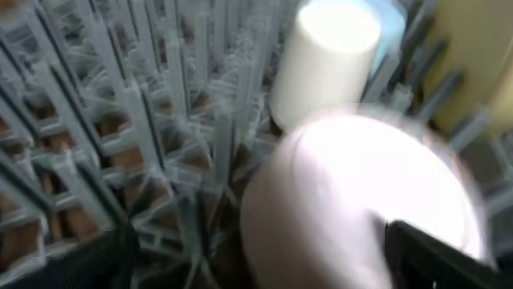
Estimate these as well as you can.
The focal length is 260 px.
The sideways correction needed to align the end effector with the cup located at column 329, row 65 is 0.046 metres to the right.
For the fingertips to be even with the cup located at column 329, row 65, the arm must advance 0.101 metres.
